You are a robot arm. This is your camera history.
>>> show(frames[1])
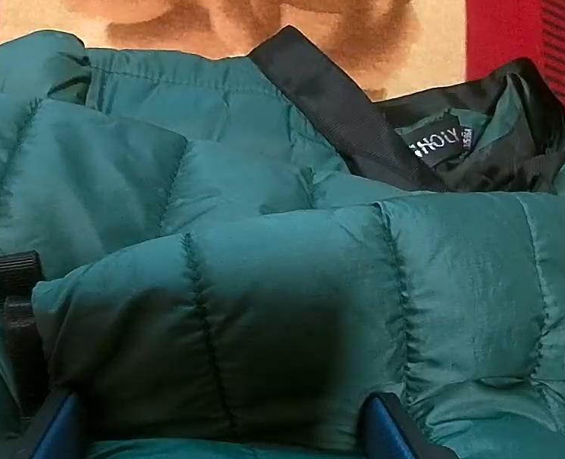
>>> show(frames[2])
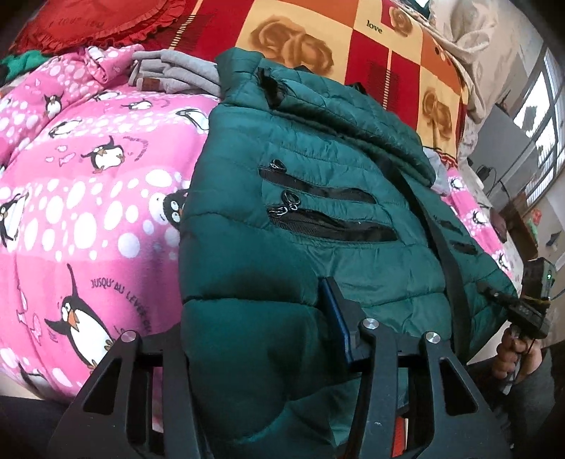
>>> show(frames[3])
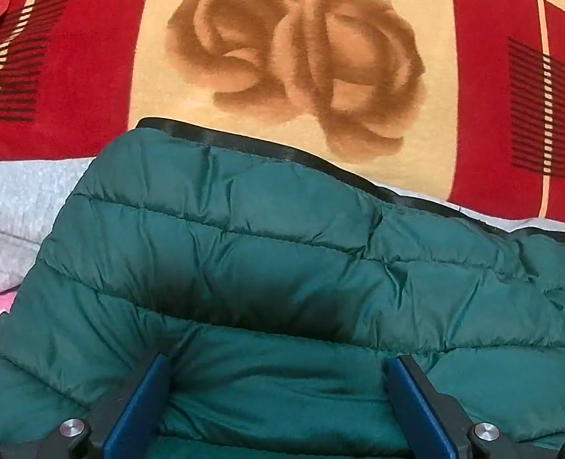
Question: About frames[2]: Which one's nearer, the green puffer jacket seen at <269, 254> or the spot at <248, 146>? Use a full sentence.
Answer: Of the green puffer jacket seen at <269, 254> and the spot at <248, 146>, the lower depth value goes to the green puffer jacket seen at <269, 254>.

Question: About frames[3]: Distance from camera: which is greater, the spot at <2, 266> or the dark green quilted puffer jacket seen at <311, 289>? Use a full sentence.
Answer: Between the spot at <2, 266> and the dark green quilted puffer jacket seen at <311, 289>, the one lying at greater depth is the spot at <2, 266>.

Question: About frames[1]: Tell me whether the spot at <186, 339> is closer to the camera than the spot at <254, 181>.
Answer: yes

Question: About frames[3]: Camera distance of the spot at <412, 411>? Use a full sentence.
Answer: The distance between the lens and the spot at <412, 411> is 3.4 in.

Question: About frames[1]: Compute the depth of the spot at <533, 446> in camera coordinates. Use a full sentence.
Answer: Seen from the camera, the spot at <533, 446> lies at a depth of 4.1 in.

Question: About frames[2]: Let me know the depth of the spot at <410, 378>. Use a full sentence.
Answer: The spot at <410, 378> sits 2.4 in from the camera.

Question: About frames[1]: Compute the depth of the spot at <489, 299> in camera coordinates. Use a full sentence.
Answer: The camera is separated from the spot at <489, 299> by 4.7 in.

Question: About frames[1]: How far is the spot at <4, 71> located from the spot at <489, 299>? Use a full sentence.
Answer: The direct distance between the spot at <4, 71> and the spot at <489, 299> works out to 6.9 in.

